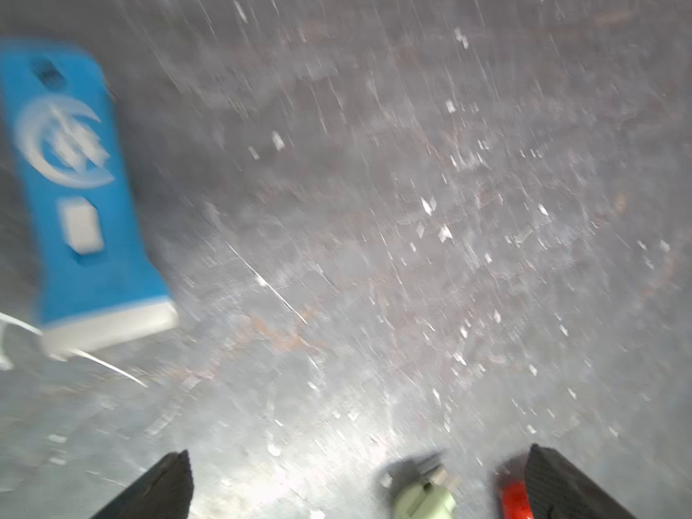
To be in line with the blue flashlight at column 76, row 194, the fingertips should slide 111 mm to the left.
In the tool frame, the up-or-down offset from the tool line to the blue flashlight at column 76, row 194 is 53 mm up.
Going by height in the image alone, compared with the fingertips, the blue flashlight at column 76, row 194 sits higher.
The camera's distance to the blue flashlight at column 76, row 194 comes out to 137 mm.
